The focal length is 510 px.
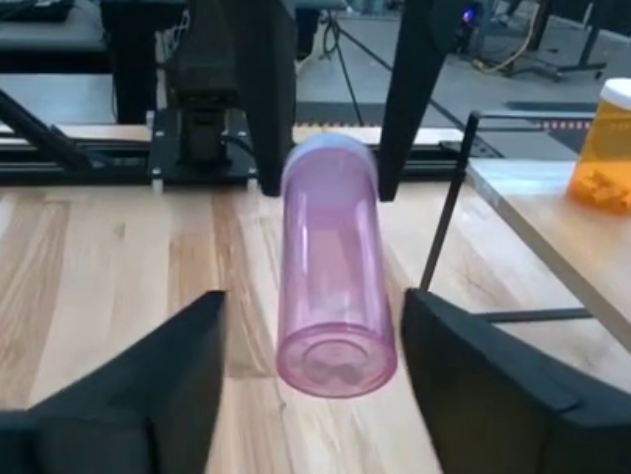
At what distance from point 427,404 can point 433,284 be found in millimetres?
388

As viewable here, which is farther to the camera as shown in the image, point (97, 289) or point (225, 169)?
point (225, 169)

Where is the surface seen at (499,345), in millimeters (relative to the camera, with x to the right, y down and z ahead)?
(28, 17, 81)

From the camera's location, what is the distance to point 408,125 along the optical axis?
12.4 centimetres

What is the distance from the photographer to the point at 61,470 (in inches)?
1.48

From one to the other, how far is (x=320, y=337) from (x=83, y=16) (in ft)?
3.50

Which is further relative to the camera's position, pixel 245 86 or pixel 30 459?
pixel 245 86

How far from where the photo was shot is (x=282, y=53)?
124mm

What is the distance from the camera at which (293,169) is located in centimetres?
12.6

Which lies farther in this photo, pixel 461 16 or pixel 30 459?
pixel 461 16

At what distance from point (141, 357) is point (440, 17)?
0.318 ft

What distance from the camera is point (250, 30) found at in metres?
0.12

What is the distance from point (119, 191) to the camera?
542 mm

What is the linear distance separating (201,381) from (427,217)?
0.52m

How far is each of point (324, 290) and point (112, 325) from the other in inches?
12.91

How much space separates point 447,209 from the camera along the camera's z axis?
36.5 cm

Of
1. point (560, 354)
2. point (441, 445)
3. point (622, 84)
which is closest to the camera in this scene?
point (441, 445)

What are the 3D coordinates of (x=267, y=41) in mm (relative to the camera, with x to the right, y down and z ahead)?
(-12, -48, 121)

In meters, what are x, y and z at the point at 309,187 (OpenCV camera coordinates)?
(-0.002, -0.011, 0.117)

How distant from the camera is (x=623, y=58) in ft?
15.76

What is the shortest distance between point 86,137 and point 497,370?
65.7 centimetres

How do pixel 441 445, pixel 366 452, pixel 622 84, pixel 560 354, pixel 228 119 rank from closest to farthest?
pixel 441 445 < pixel 622 84 < pixel 366 452 < pixel 560 354 < pixel 228 119

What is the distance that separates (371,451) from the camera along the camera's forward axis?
0.32 meters
